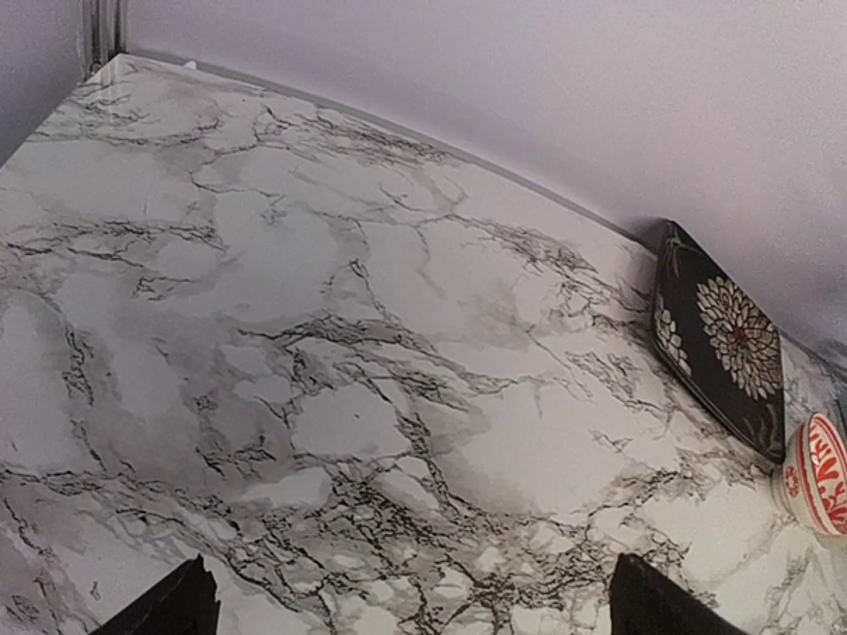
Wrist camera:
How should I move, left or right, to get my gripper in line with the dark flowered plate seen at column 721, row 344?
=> Right.
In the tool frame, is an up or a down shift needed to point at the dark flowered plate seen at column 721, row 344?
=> Down.
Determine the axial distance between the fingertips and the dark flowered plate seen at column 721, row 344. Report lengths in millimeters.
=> 283 millimeters.
